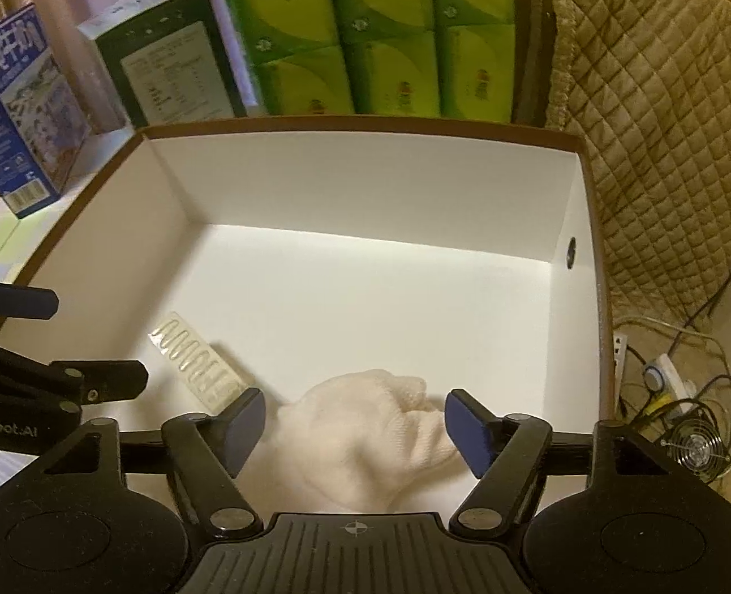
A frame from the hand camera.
Q: Is the small fan at pixel (696,448) nearer the camera than the box stand green tissue packs at pixel (368,12), or is it the reverse?
A: the box stand green tissue packs
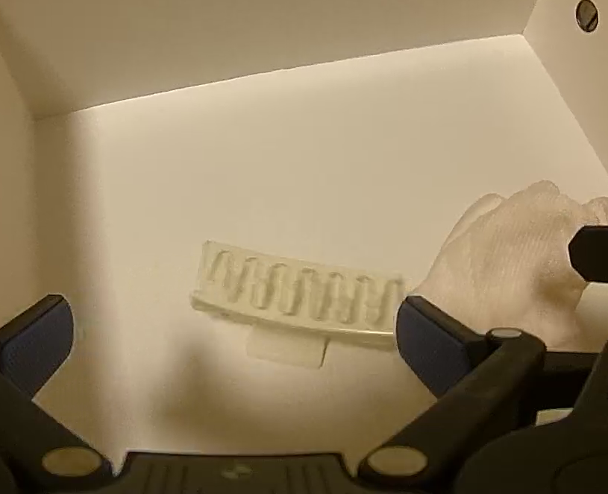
Q: Is point (417,267) nearer the camera than the crumpled white knit glove at pixel (512,263), or is it the reverse?
A: the crumpled white knit glove at pixel (512,263)
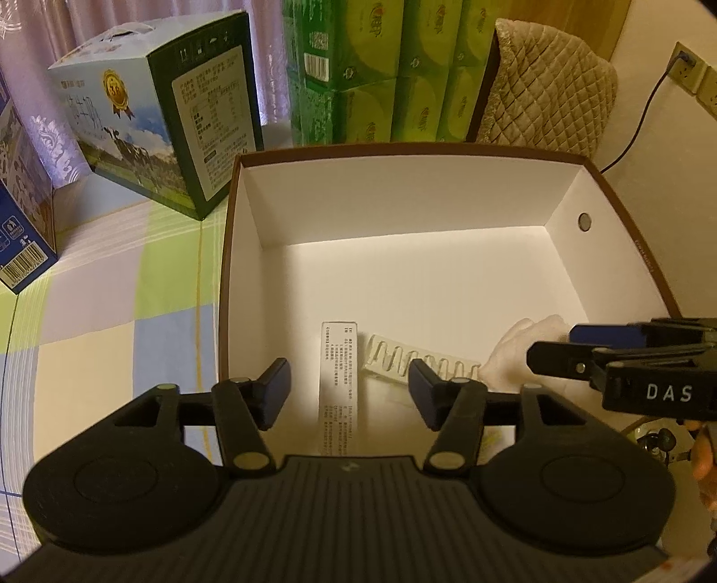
Q: Is the brown-rimmed white cardboard box at pixel (403,215) nearer the camera than the slim printed white carton at pixel (339,372), or is it the reverse?
A: the slim printed white carton
